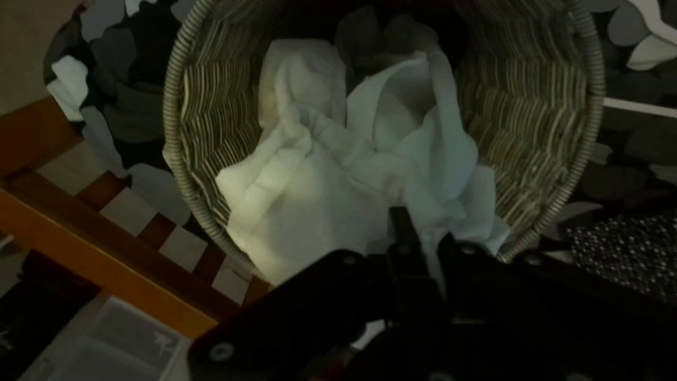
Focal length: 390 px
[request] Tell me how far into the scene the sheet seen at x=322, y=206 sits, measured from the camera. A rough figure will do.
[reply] From where the picture was taken, the sheet seen at x=322, y=206 is about 0.17 m away.
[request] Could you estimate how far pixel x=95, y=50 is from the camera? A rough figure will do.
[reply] The distance from the camera to pixel x=95, y=50 is 0.61 m.
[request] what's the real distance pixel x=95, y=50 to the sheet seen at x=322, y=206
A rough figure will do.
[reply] distance from pixel x=95, y=50 to the sheet seen at x=322, y=206 is roughly 0.62 m
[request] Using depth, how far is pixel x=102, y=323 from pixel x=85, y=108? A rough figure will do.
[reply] The segment joining pixel x=102, y=323 and pixel x=85, y=108 has a length of 1.16 m.
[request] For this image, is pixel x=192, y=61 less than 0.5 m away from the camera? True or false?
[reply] True
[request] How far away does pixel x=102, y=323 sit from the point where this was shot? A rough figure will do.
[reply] Pixel x=102, y=323 has a depth from the camera of 1.44 m.
